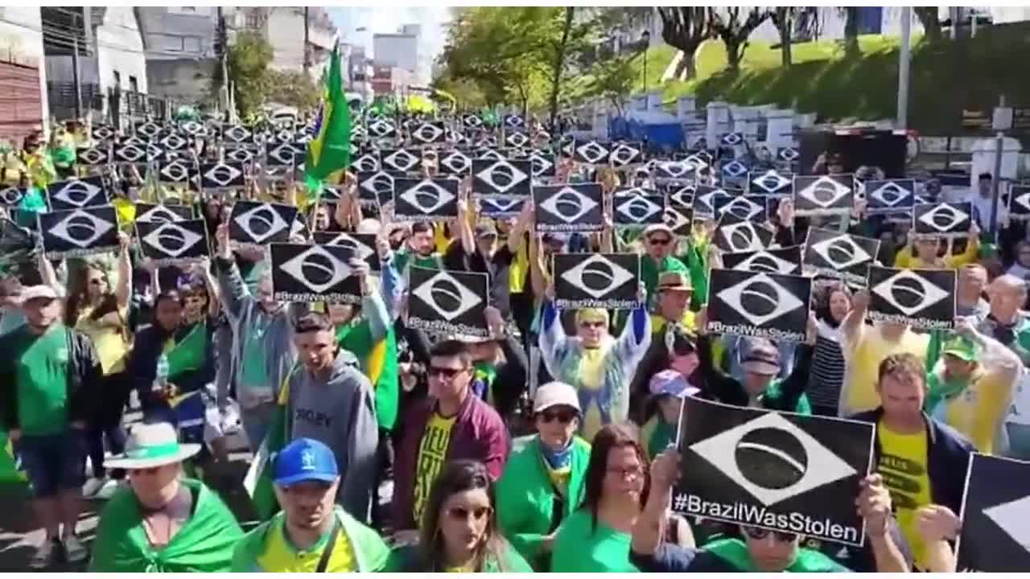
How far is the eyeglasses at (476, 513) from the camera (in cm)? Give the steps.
Endpoints: (449, 514), (492, 513)
Physical size ≈ 12.5 cm
Size in the image = √((492 - 449)² + (514 - 513)²) = 43 px
Focal length ≈ 1280 px
Depth = focal length × physical size / size in the image = 1280 × 12.5 / 43 = 372.1 cm
